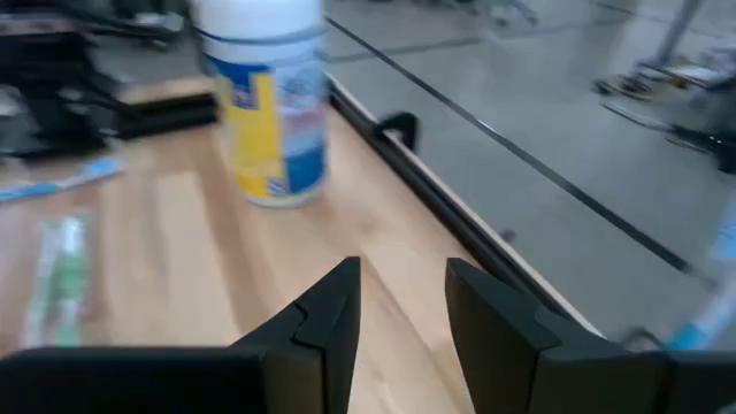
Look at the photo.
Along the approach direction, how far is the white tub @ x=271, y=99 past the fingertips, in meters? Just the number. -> 0.243
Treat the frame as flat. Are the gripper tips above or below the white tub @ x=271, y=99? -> below
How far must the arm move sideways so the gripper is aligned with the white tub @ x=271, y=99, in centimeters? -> left: 9.5
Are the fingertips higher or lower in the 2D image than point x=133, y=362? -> higher
